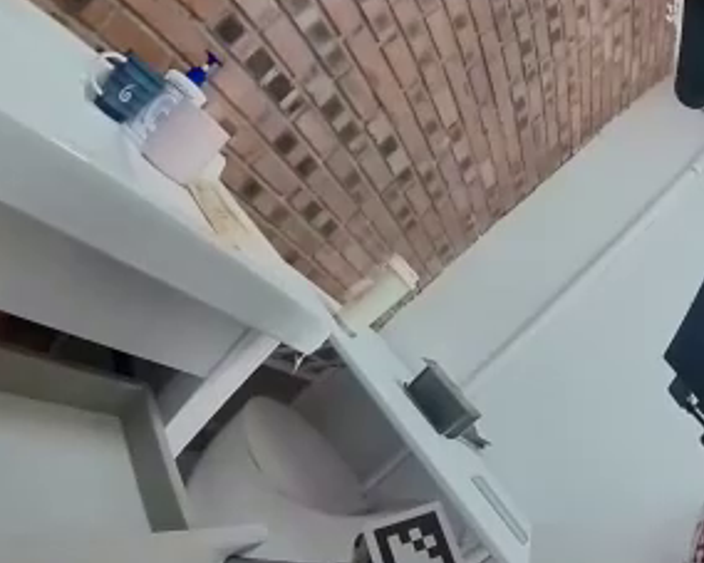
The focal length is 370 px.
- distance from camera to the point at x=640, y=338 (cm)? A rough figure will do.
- 122 cm
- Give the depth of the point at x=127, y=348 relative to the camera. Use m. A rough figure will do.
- 0.34 m
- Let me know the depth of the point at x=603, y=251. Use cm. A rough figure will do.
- 144 cm
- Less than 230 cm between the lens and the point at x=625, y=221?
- yes
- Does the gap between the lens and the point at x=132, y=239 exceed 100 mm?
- yes
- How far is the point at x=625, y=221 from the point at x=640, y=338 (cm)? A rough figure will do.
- 55 cm
